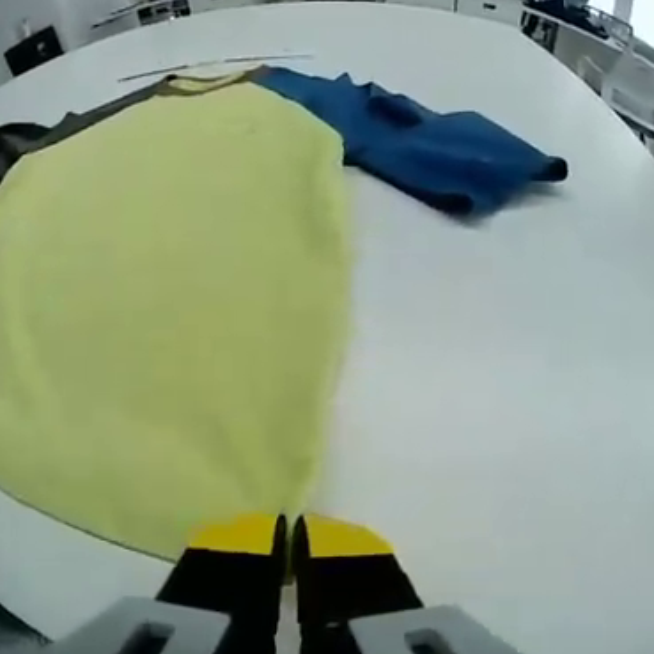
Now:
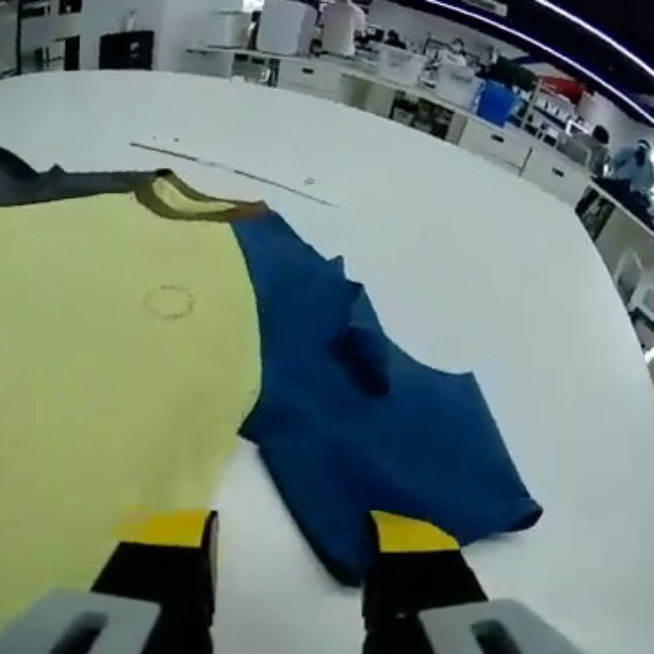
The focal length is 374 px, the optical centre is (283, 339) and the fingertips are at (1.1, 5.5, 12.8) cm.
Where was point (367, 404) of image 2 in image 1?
[411, 129]
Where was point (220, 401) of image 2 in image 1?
[318, 155]
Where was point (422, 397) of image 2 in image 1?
[446, 122]
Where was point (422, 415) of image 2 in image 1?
[451, 128]
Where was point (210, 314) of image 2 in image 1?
[272, 121]
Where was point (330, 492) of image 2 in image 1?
[420, 172]
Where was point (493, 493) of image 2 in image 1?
[520, 155]
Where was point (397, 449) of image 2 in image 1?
[446, 143]
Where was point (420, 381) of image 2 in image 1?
[440, 114]
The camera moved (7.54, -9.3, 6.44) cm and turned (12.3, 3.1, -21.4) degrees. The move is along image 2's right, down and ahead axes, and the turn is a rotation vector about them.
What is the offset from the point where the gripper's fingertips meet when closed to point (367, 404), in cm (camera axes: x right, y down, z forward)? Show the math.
Match in image 1: (411, 129)
Lens distortion: too large to triangulate
Depth by eye ≈ 19.1 cm
Right of the camera = (x - centre x) · depth / focal length = (367 - 283) · 19.1 / 374 = 4.3 cm
Down from the camera = (y - centre y) · depth / focal length = (404 - 339) · 19.1 / 374 = 3.3 cm
From the fingertips = (right, down, depth) - fingertips = (4.3, 3.3, 19.1) - (1.1, 5.5, 12.8) = (3.2, -2.2, 6.3) cm
Between the fingers? no
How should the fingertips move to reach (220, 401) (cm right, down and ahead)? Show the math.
Match in image 1: (318, 155)
Lens distortion: too large to triangulate
Depth by eye ≈ 17.8 cm
Right of the camera = (x - centre x) · depth / focal length = (220 - 283) · 17.8 / 374 = -3.0 cm
Down from the camera = (y - centre y) · depth / focal length = (401 - 339) · 17.8 / 374 = 3.0 cm
From the fingertips = (right, down, depth) - fingertips = (-3.0, 3.0, 17.8) - (1.1, 5.5, 12.8) = (-4.1, -2.5, 5.0) cm
Between the fingers? no
